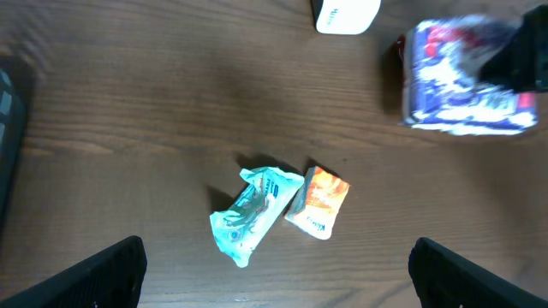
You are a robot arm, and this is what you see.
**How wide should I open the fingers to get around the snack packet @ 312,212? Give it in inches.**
2.1

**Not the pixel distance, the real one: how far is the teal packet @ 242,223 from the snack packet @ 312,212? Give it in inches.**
3.2

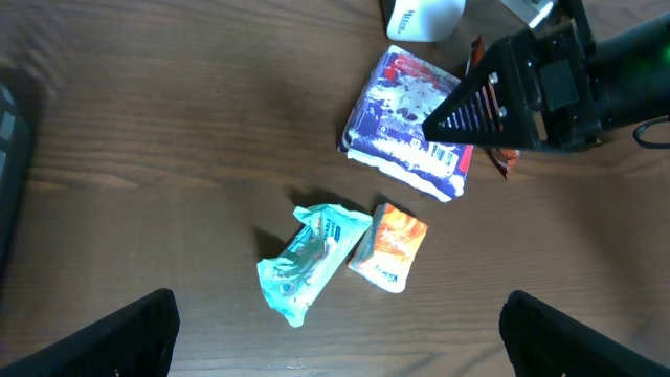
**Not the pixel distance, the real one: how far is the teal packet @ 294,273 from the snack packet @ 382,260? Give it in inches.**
3.3

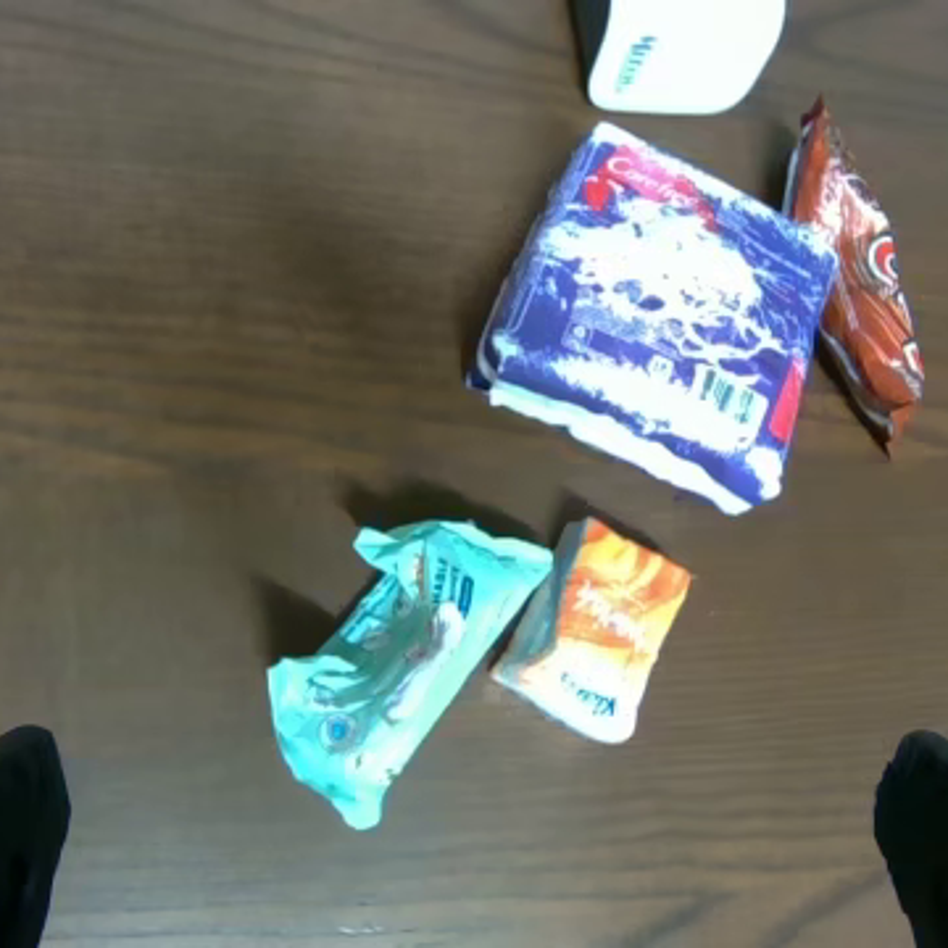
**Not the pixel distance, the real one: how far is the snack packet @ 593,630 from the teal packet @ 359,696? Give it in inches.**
3.6

